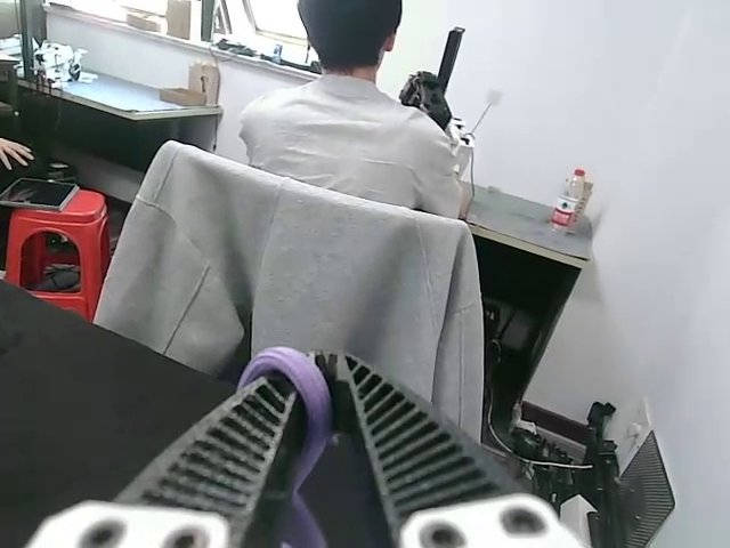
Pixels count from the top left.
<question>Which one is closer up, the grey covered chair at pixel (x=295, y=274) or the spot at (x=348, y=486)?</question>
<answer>The spot at (x=348, y=486).</answer>
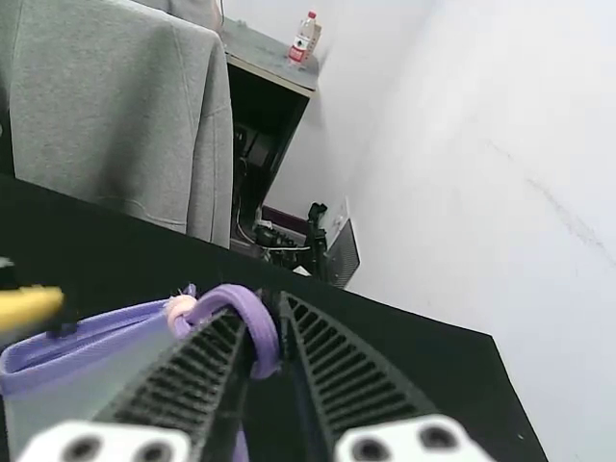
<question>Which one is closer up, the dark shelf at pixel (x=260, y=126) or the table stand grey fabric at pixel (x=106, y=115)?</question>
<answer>The table stand grey fabric.</answer>
